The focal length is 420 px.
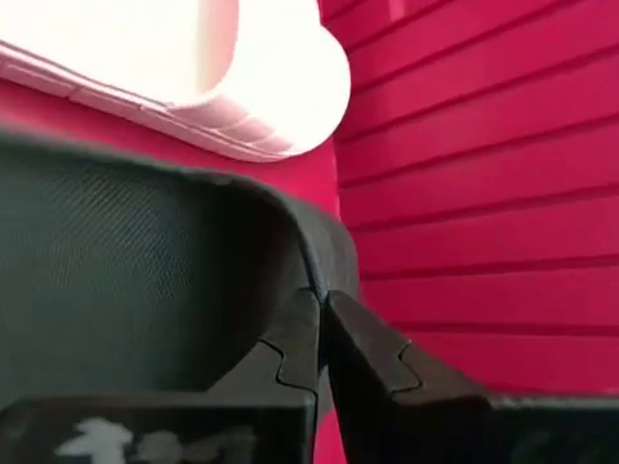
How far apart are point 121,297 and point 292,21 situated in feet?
0.47

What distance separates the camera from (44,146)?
0.425 feet

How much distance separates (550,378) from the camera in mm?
209

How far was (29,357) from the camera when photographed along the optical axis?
0.13 metres

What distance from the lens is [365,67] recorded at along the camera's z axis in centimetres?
27.9

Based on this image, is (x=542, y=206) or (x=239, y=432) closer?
(x=239, y=432)

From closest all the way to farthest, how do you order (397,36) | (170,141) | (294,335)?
(294,335) < (170,141) < (397,36)

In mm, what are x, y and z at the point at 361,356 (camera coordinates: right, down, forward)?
(9, 21, 71)

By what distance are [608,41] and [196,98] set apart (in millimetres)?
187

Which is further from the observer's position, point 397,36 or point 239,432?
point 397,36

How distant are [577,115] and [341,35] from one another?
0.16 meters

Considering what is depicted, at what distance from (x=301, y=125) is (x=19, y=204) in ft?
0.45

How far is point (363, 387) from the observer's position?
7.0cm

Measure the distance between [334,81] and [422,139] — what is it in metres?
0.06

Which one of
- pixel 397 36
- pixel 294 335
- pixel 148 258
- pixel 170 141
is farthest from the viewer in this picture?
pixel 397 36

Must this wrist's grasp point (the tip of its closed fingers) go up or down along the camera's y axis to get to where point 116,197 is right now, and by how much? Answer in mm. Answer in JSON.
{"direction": "up", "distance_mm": 31}

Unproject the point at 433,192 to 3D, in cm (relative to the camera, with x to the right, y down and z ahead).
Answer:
(7.2, -2.3, 24.8)

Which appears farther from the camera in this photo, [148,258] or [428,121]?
[428,121]

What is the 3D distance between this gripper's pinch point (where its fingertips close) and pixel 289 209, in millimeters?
28

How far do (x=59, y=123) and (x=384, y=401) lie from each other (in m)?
0.16

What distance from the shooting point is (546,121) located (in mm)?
214

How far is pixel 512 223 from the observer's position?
0.22 m

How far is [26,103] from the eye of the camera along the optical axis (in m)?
0.15

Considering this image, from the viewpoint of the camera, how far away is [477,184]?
0.23m

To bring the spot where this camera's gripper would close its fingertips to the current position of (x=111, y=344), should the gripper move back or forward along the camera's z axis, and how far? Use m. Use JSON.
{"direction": "forward", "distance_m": 0.038}

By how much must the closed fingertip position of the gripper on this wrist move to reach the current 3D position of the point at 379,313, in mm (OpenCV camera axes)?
(41, 32, 157)

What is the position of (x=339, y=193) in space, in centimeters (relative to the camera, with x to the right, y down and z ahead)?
(2.0, -2.6, 28.7)
